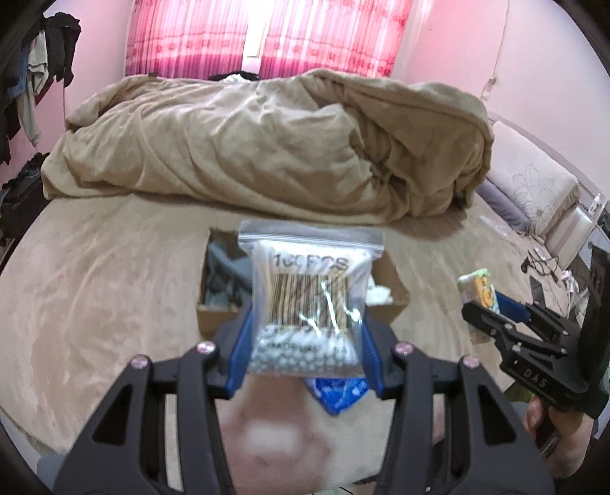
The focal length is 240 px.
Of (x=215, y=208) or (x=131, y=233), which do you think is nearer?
(x=131, y=233)

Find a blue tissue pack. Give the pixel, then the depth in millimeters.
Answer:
[336,391], 222 millimeters

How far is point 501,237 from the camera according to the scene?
0.69 metres

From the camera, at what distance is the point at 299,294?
0.342ft

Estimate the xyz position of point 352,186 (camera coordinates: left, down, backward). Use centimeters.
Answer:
(-9.8, -12.0, -44.8)

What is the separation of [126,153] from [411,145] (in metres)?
0.58

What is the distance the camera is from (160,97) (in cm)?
42.7

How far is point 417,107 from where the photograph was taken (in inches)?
13.39

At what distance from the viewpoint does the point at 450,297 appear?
1.267ft

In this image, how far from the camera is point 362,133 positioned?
44.8cm

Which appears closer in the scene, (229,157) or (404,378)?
(404,378)

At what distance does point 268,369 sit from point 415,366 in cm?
6.3

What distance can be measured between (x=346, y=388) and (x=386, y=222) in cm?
40.2

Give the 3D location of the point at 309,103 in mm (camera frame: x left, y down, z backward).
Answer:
(-16, -362, -517)

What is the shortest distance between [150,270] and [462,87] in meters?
2.54

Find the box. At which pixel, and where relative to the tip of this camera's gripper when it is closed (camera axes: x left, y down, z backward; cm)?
(214, 319), offset (9.0, 4.0, -8.9)

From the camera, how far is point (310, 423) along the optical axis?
0.20 meters

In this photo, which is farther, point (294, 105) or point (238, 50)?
point (238, 50)

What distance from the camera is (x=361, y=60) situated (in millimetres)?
2027
